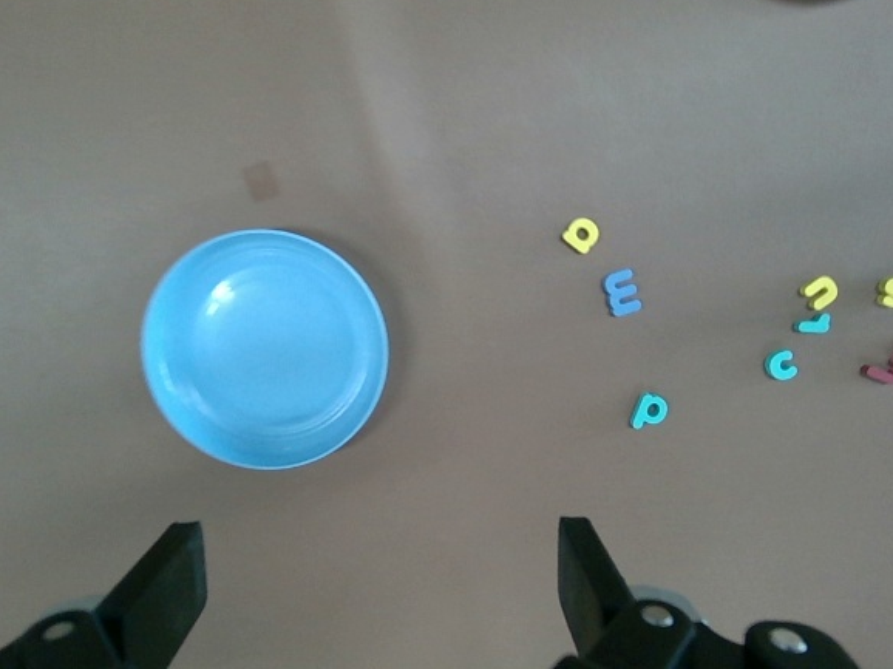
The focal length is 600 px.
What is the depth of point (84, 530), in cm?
53.1
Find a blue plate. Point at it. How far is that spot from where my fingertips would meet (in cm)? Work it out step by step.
Where the fingertips would meet: at (384, 531), depth ~ 16.4 cm
Blue plate: at (268, 345), depth ~ 50.2 cm
Forward = object depth - fingertip depth = 50.2 - 16.4 = 33.8 cm
Right of the fingertips ~ -11.9 cm
Down from the fingertips ~ -2.8 cm
Total distance = sqrt(forward**2 + right**2 + down**2) = sqrt(33.8**2 + (-11.9)**2 + (-2.8)**2) = 35.9 cm
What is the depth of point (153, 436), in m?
0.52
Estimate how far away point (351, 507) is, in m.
0.53
